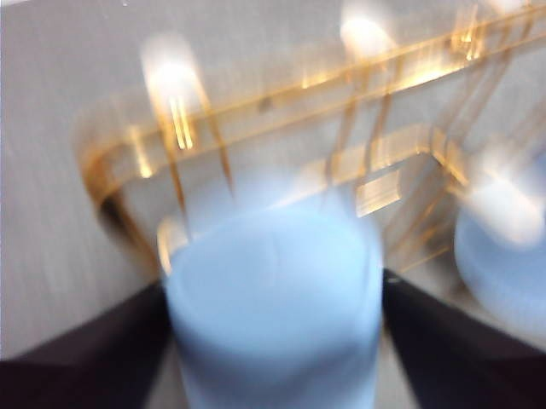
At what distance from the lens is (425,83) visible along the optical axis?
358 mm

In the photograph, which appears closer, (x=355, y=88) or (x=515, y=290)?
(x=515, y=290)

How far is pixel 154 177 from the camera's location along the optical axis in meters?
0.295

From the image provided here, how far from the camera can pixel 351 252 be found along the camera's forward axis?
0.337 feet

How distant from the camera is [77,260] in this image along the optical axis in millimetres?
259

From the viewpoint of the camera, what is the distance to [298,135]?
32.0 centimetres

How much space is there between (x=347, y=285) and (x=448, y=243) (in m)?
0.204

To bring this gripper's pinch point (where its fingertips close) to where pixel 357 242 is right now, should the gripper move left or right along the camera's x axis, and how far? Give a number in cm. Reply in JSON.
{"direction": "right", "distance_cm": 2.1}

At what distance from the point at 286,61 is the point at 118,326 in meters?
0.322

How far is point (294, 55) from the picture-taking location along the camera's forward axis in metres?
0.371

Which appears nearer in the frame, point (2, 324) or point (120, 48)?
point (2, 324)

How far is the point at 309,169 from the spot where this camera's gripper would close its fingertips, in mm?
181

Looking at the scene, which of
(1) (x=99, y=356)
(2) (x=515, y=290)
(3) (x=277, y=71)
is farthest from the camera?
(3) (x=277, y=71)

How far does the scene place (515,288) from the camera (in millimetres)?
204

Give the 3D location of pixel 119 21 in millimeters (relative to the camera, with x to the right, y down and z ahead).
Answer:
(-160, -184, 389)

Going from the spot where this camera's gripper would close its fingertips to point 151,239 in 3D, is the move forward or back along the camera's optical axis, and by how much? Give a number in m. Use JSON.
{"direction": "forward", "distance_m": 0.136}

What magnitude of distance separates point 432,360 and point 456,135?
0.271 meters

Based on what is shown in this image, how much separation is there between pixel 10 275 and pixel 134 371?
205 mm

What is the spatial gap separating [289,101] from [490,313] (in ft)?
0.734

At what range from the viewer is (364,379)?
0.098 meters

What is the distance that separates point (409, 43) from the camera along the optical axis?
0.386 metres

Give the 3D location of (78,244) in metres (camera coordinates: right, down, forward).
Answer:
(-0.136, 0.027, 0.264)

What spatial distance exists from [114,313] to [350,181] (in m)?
0.226

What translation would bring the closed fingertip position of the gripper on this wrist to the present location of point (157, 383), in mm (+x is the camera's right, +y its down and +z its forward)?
(-69, 75, 89)

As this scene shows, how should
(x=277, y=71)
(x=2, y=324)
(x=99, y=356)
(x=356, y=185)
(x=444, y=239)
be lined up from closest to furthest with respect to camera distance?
1. (x=99, y=356)
2. (x=2, y=324)
3. (x=444, y=239)
4. (x=356, y=185)
5. (x=277, y=71)

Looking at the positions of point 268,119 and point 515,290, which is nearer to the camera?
point 515,290

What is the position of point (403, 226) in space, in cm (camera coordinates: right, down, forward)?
(8.9, 1.5, 27.9)
